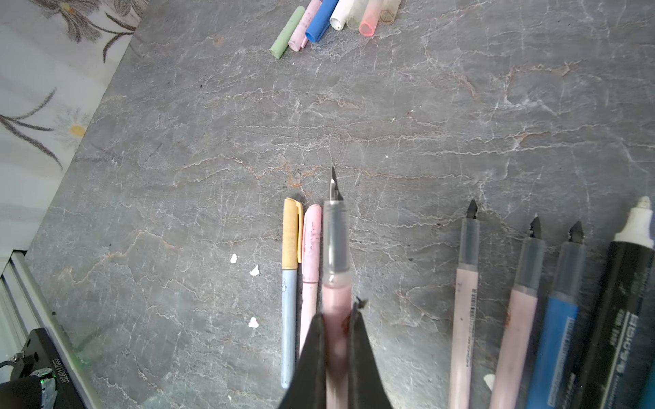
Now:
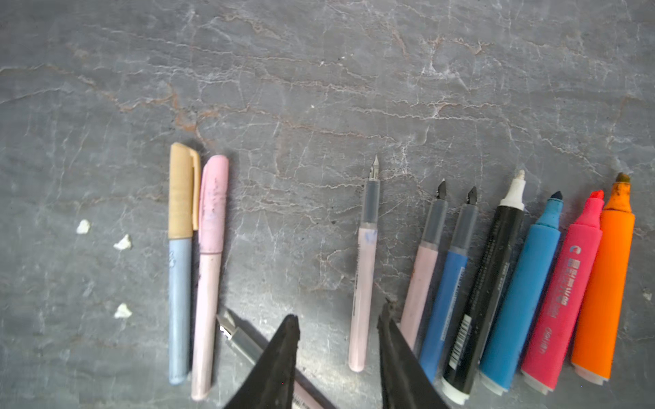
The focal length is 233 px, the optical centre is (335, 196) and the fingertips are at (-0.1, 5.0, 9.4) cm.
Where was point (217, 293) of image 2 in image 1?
[315, 316]
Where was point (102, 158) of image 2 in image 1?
[245, 211]
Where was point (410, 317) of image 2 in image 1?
[508, 373]
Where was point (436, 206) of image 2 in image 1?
[530, 246]
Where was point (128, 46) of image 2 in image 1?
[261, 134]
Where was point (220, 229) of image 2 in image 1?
[317, 263]
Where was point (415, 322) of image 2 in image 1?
[514, 379]
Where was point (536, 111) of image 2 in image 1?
out of view
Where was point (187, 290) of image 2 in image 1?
[293, 311]
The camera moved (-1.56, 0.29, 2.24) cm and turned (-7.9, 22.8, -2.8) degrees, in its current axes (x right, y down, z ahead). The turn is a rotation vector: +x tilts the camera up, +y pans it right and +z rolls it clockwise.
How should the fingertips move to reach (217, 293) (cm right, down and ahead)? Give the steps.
Same point in image 1: (315, 316)
Lens distortion: small
With the camera's turn undone = (315, 316) rotated by (7.9, -22.8, 2.8) degrees = (211, 286)
Shift in y = 286 - 293 = -7 px, too small to triangulate
Depth by eye ≈ 14.3 cm
Right of the camera ≈ -7.3 cm
Down from the camera ≈ 5.6 cm
Offset = (right, down, depth) - fingertips = (-7.3, 5.6, 14.3) - (-0.1, 5.0, 9.4) = (-7.2, 0.6, 4.9) cm
Between the fingers? no
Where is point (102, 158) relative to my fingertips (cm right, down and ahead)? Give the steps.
Same point in image 1: (245, 211)
Lens distortion: small, but non-square pixels can throw off triangulation
Depth by eye ≈ 16.0 cm
Right of the camera ≈ -16.2 cm
Down from the camera ≈ -2.4 cm
Offset = (right, down, depth) - fingertips = (-16.2, -2.4, 16.0) - (-0.1, 5.0, 9.4) = (-16.1, -7.4, 6.6) cm
Between the fingers? no
